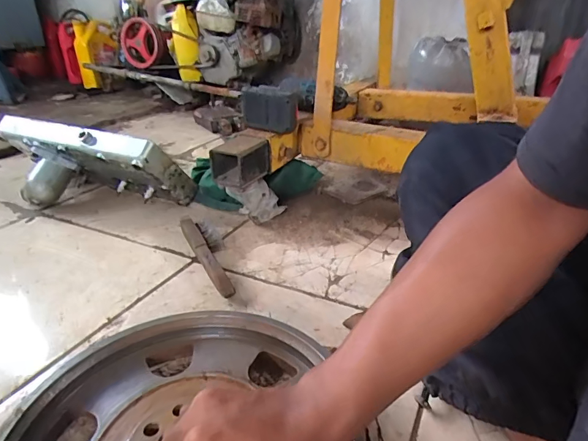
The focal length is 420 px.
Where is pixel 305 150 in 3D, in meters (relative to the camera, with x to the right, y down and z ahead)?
(0.026, -0.147, 0.872)

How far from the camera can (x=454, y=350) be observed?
308mm

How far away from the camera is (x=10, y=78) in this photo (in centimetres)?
171.6

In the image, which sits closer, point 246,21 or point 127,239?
point 127,239

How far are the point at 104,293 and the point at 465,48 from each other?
3.863 ft

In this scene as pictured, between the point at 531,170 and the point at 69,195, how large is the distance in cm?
90.6

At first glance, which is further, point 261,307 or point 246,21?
point 246,21

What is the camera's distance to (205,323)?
1.634 feet

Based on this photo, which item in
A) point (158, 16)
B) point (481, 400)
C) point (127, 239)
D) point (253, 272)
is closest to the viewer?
point (481, 400)

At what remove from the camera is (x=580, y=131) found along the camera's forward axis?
26.2 cm

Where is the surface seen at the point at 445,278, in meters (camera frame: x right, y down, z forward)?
(0.114, 0.044, 0.311)

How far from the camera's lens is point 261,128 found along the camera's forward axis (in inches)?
32.01

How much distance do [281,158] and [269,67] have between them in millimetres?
995

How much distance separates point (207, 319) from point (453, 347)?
294 millimetres

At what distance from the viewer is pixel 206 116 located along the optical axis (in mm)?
1417

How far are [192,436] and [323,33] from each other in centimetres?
69.9

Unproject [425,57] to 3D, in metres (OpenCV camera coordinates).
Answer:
(0.407, -0.501, 1.271)

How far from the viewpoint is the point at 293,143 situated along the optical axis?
2.685ft

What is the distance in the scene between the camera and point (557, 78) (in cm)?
118.1

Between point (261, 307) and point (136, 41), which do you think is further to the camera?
point (136, 41)

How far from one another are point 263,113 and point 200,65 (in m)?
0.904

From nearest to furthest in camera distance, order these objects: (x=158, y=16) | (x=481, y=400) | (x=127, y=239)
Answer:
(x=481, y=400) < (x=127, y=239) < (x=158, y=16)

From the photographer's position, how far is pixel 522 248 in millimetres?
301
